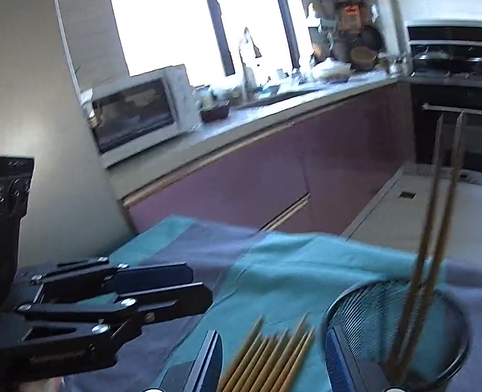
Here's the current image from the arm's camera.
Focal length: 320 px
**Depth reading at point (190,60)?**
5.2 ft

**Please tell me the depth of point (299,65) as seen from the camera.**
7.4 ft

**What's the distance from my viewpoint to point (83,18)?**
3.4 ft

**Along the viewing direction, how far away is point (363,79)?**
6.0 ft

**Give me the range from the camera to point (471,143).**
5.8 ft

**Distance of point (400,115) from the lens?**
6.8 ft

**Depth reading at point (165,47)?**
4.8 ft

